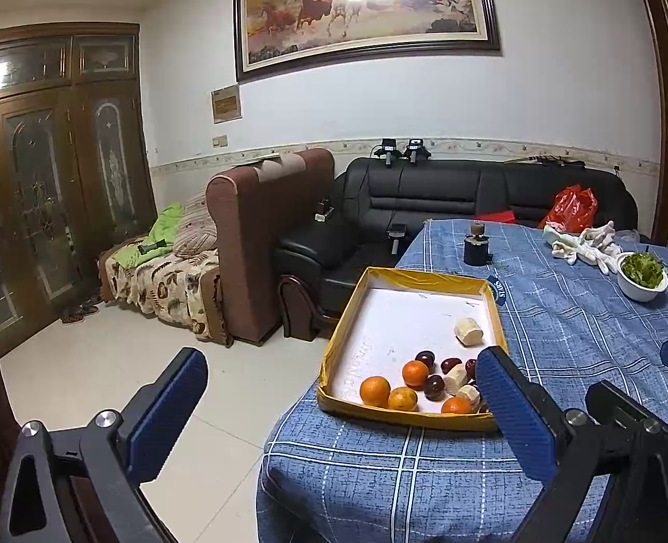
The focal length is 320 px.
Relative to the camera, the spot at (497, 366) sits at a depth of 9 centimeters.
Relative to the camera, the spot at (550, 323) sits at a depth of 44 centimeters.
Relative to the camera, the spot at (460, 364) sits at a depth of 36 centimeters.
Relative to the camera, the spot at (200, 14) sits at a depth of 198 centimeters.
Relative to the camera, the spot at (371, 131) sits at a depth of 194 centimeters.
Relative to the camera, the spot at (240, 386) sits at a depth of 141 centimeters.
